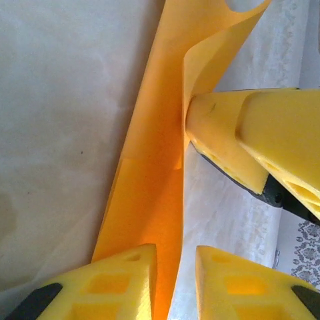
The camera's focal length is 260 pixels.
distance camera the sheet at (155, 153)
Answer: approximately 10.2 centimetres
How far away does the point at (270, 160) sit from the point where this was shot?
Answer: approximately 7.3 centimetres
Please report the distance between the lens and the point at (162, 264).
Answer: approximately 10.9 centimetres
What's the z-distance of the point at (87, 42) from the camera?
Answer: approximately 7.2 centimetres
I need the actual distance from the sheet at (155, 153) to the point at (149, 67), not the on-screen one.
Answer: approximately 3.2 centimetres
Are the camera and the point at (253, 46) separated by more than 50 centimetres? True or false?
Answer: false
